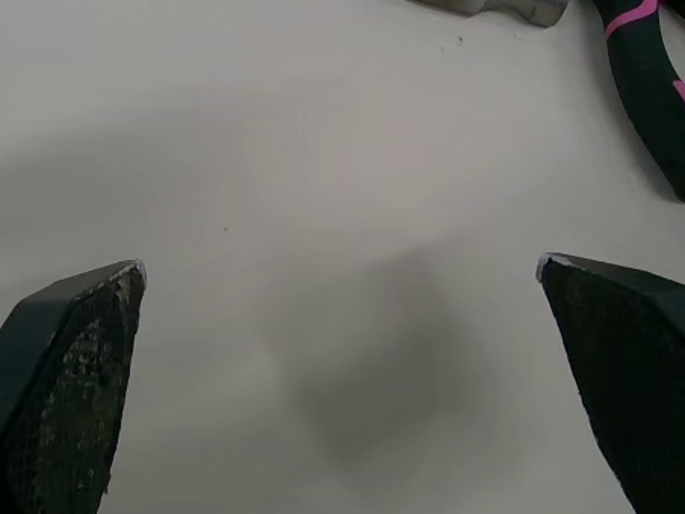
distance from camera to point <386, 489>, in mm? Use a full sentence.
Seen from the camera, point <386, 489> lies at a depth of 112 mm.

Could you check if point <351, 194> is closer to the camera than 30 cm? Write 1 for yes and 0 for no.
1

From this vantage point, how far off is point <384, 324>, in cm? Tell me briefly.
Point <384, 324> is at a depth of 12.8 cm.

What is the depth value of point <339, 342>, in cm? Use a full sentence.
From where the picture was taken, point <339, 342> is about 12.5 cm away.

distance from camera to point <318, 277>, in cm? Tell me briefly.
Along the camera's viewing axis, point <318, 277> is 13.1 cm out.

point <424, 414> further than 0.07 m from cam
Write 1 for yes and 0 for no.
1

